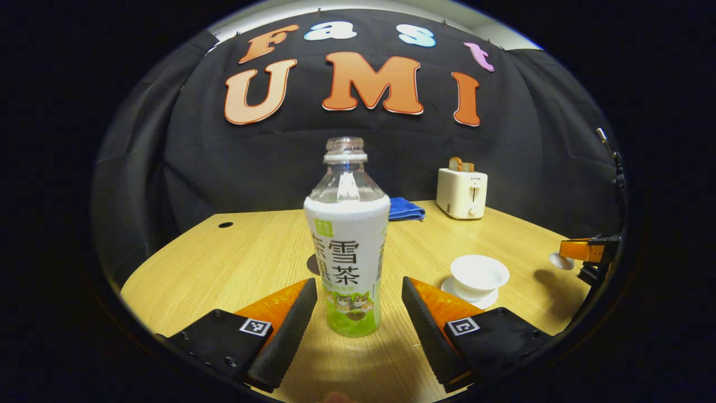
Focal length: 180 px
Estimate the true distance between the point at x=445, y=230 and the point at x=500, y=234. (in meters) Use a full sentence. Taking depth into account, the point at x=445, y=230 and the point at x=500, y=234 are 0.167 m apart.
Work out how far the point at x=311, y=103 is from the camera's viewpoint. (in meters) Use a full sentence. The distance from the camera to the point at x=311, y=103 is 0.478 m.
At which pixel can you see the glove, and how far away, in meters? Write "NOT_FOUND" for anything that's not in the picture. NOT_FOUND
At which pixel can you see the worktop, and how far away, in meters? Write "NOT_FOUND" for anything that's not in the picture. x=246, y=252, 0.324 m
